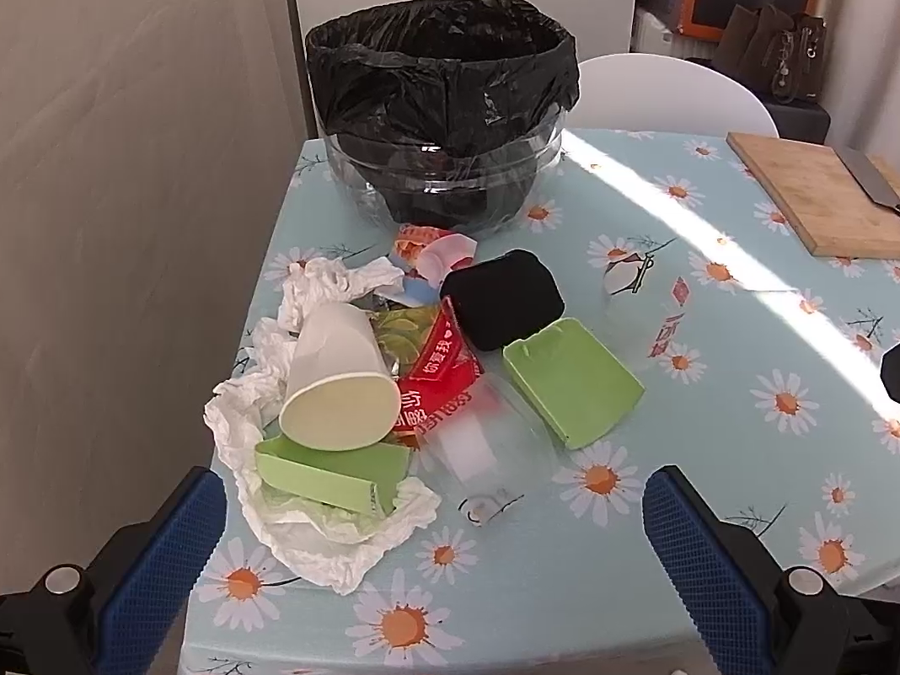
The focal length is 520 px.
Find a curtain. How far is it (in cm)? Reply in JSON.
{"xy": [13, 198], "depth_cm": 34.7}
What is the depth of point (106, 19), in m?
0.45
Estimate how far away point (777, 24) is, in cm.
85.2
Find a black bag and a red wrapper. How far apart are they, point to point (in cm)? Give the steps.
Black bag: at (442, 97), depth ≈ 34.3 cm
Red wrapper: at (438, 379), depth ≈ 36.7 cm
Gap in the image plane ≈ 20.0 cm
Depth gap = 36.7 - 34.3 = 2.4 cm
Distance = √(gap in the image plane² + depth gap²) = √(20.0² + 2.4²) = 20.1 cm
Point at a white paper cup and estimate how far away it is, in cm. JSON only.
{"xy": [341, 389], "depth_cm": 31.2}
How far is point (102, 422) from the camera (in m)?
0.49
